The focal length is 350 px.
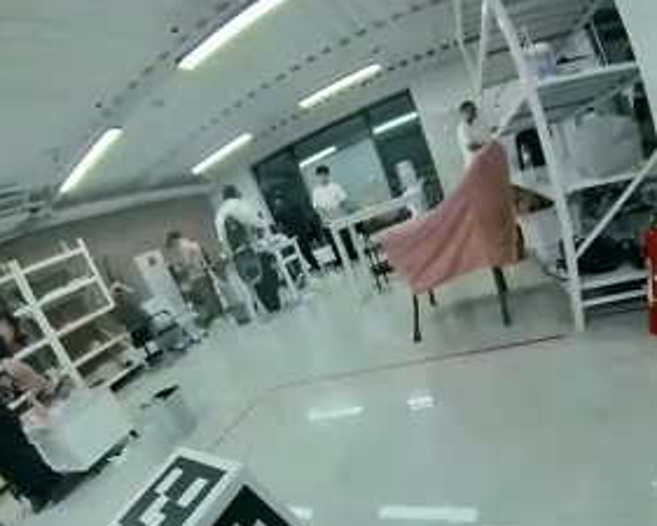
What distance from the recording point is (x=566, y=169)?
134.0cm

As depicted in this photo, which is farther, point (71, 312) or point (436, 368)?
point (71, 312)

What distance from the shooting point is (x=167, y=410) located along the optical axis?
1.680 meters

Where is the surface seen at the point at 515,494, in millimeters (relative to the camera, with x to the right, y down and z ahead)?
(459, 522, 655)

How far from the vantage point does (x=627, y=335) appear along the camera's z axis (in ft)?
3.662

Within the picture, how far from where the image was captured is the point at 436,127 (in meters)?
5.246

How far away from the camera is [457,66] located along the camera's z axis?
4.989 meters

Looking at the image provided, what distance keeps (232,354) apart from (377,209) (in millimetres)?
1753

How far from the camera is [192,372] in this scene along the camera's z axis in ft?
9.930

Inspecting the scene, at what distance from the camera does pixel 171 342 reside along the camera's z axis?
4257 mm

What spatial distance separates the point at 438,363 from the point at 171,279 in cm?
433.7

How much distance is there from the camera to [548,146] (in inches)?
49.51

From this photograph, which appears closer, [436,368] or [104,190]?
[436,368]

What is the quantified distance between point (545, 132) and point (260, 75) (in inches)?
149.86

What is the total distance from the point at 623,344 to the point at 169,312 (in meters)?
4.453

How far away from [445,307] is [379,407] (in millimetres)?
1061

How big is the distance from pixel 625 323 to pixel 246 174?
542.0 cm

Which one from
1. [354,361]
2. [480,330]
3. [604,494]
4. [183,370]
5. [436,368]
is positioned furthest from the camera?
[183,370]

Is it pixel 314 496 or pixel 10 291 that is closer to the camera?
pixel 314 496

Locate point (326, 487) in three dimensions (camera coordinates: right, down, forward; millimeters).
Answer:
(-9, 679, 932)

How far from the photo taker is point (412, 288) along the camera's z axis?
181.3cm

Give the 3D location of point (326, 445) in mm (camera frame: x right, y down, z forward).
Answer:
(-10, 658, 1170)

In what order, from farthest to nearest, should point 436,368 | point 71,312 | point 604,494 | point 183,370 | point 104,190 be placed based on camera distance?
point 104,190
point 71,312
point 183,370
point 436,368
point 604,494
